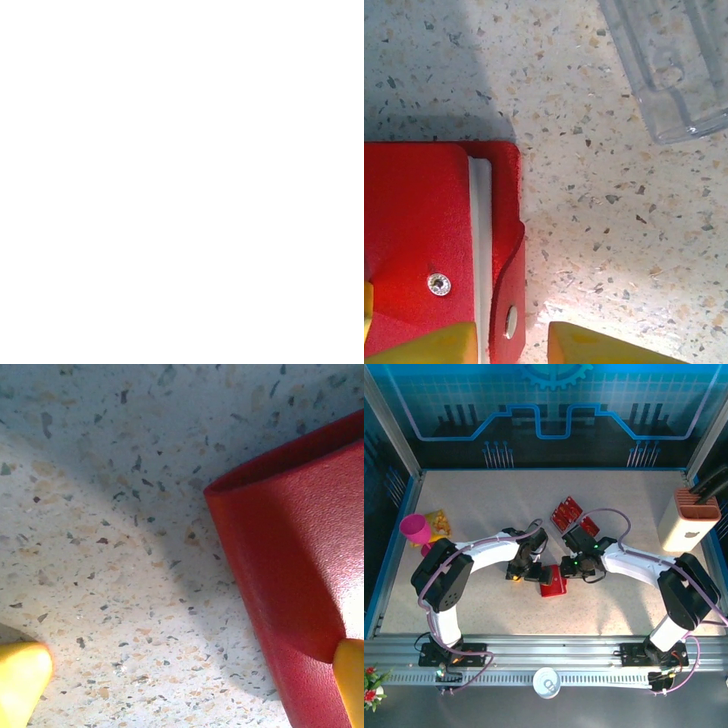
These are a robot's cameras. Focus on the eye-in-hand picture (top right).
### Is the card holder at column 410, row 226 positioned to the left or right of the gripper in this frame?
Confirmed: left.

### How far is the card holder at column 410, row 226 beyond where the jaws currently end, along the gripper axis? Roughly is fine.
4 cm forward.

